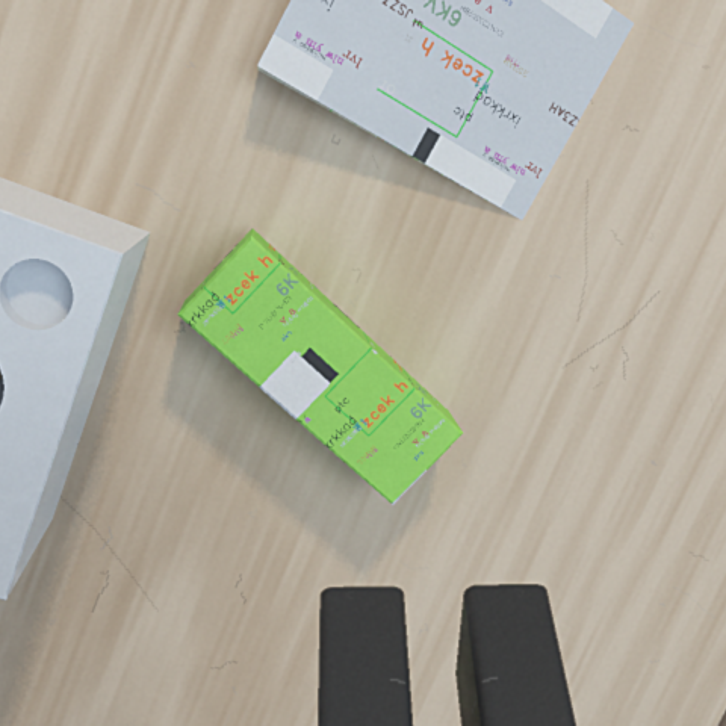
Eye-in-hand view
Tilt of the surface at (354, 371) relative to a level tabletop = 0°
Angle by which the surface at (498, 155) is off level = 11°
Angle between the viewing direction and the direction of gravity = 14°
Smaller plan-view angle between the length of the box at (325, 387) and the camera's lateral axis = 44°
